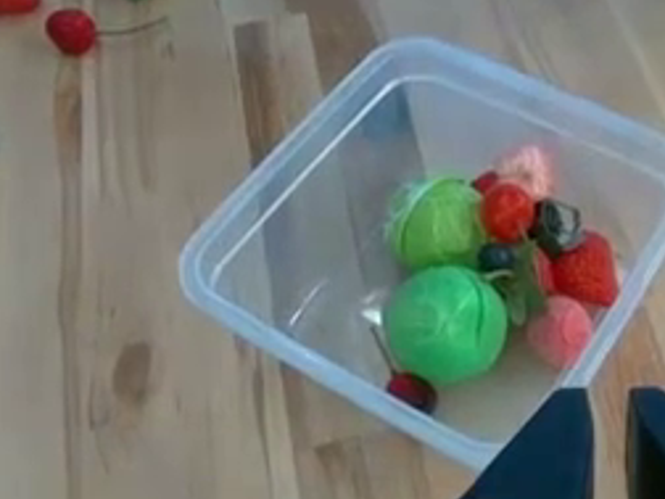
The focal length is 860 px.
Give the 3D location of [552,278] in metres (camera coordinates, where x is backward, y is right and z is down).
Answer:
(-0.389, 0.102, 0.013)

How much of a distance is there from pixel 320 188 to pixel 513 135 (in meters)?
0.106

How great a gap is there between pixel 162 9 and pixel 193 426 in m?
0.296

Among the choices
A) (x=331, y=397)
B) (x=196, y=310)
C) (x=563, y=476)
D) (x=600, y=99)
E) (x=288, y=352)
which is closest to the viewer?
(x=563, y=476)

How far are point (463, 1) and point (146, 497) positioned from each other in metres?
0.349

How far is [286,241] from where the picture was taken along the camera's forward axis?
44.8 cm

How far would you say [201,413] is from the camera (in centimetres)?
40.4

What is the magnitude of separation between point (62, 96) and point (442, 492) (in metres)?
0.332

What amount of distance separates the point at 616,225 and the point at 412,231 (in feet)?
0.356

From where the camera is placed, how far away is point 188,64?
0.547 metres

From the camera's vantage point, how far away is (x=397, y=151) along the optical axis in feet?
1.542

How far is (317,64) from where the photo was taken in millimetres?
531

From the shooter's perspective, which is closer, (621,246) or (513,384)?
(513,384)

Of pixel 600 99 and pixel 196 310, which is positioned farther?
pixel 600 99

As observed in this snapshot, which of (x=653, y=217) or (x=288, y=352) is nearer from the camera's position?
(x=288, y=352)

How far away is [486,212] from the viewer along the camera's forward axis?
0.393 metres

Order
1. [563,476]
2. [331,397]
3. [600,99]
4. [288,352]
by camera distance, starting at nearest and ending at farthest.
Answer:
[563,476]
[288,352]
[331,397]
[600,99]

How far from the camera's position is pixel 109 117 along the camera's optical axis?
52.9cm

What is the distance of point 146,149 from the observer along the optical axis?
0.508m

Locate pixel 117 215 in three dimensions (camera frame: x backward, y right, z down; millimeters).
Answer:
(-483, -108, -17)

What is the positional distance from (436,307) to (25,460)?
0.629 ft

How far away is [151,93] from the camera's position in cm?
53.6

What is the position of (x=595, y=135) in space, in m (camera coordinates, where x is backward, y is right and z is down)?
(-0.415, 0.131, -0.057)
